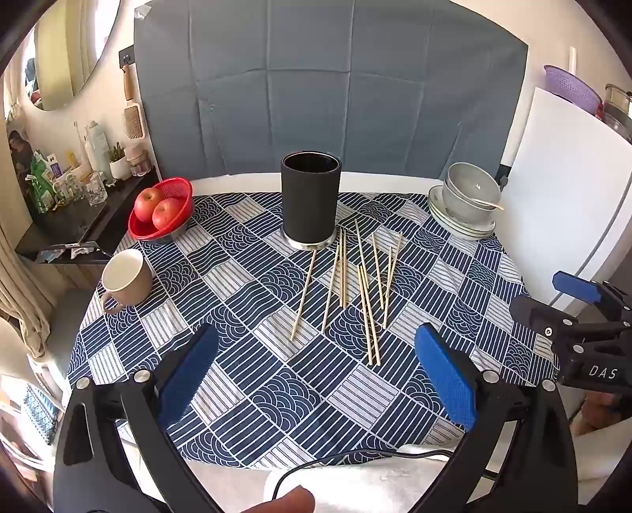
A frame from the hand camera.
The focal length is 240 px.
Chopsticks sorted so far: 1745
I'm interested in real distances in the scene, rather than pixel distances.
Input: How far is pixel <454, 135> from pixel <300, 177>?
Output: 22.3 inches
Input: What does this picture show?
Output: A table with a blue and white patterned cloth holds a black cylinder, scattered chopsticks, a mug, stacked bowls and a red bowl of apples, with gripper jaws in the foreground.
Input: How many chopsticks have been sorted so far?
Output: 1745 chopsticks
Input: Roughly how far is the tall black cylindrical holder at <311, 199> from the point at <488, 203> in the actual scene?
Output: 15.9 inches
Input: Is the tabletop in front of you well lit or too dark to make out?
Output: Well lit
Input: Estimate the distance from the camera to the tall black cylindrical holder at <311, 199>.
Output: 16.1 inches
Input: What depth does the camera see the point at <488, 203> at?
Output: 17.5 inches
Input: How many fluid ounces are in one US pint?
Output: 16 fluid ounces
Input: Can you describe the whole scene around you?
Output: A table covered in a navy and white patchwork-patterned cloth has loose chopsticks near its middle and a black cylindrical container behind them. A beige mug and a red bowl of apples sit on the left, with stacked bowls and plates on the right. Black grippers with blue pads reach in from the near side and the right, and a grey sheet hangs on the wall behind.
